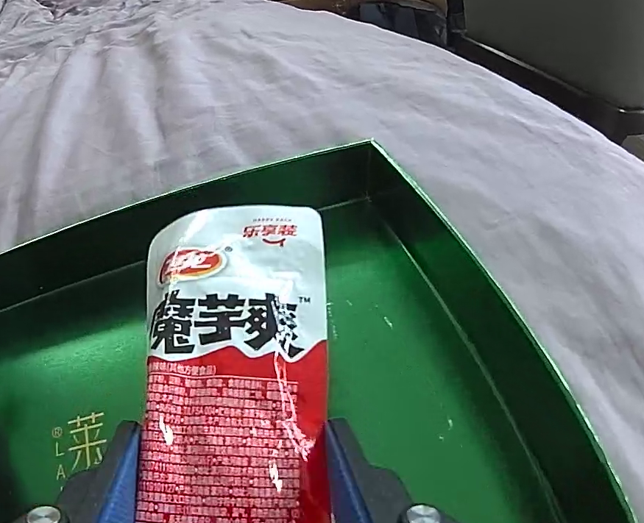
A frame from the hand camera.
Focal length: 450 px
farther object (the surface at x=100, y=476 | the surface at x=538, y=130): surface at x=538, y=130
which farther the surface at x=218, y=157 vs the surface at x=299, y=338: surface at x=218, y=157
the surface at x=125, y=84 vs the surface at x=260, y=378 nearer: surface at x=260, y=378
the surface at x=48, y=363 distance from lens (centimetres): 16.0
true distance the surface at x=299, y=338 to the surface at x=260, y=378 (centimetres): 1.5
